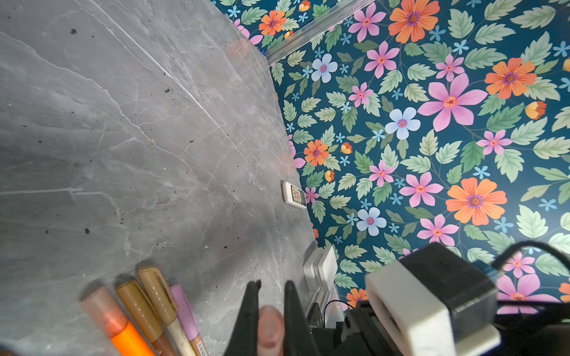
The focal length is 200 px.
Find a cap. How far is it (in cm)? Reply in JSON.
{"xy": [187, 318], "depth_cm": 21.1}
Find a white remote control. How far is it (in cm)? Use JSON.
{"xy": [294, 195], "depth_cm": 56.1}
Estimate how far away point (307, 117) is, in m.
0.73
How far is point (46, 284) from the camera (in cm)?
14.0
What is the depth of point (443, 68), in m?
0.55
